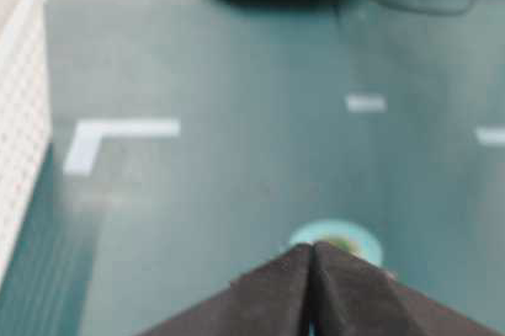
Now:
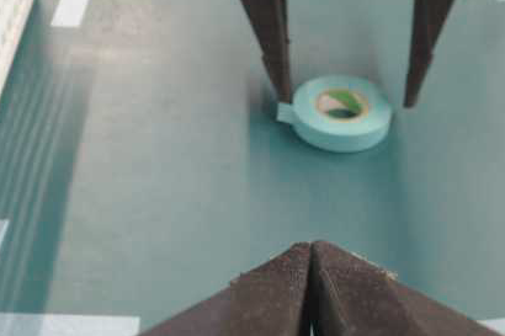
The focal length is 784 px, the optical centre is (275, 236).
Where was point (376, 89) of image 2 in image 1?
[368, 236]
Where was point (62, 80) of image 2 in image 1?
[72, 227]
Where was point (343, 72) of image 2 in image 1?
[336, 217]
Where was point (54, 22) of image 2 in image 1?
[66, 170]
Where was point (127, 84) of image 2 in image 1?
[134, 230]
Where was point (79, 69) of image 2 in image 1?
[89, 215]
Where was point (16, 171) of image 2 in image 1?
[28, 318]
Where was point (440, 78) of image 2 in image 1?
[428, 222]
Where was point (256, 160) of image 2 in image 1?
hidden
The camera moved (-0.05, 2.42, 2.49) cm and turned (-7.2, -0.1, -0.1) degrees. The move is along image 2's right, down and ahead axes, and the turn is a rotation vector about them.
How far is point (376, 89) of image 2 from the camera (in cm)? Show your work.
In image 1: (368, 236)
Lens distortion: small
Without the rotation = (368, 236) rotated by (7.2, 0.1, 0.1) degrees = (370, 137)
Parallax in y = 137 - 89 = 48 px
Pixels from centre = 137 - 236 = -99 px
Depth = (focal length * move down - pixels from centre * move ahead) / parallax = (784 * 2.42 - (-99) * 2.49) / 48 = (1897.28 - (-246.51)) / 48 = 2143.79 / 48 = 44.7 cm
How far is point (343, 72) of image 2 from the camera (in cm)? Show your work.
In image 1: (336, 217)
Lens distortion: small
Without the rotation = (336, 217) rotated by (7.2, 0.1, 0.1) degrees = (338, 118)
Parallax in y = 118 - 72 = 46 px
Pixels from centre = 118 - 236 = -118 px
Depth = (focal length * move down - pixels from centre * move ahead) / parallax = (784 * 2.42 - (-118) * 2.49) / 46 = (1897.28 - (-293.82)) / 46 = 2191.1 / 46 = 47.6 cm
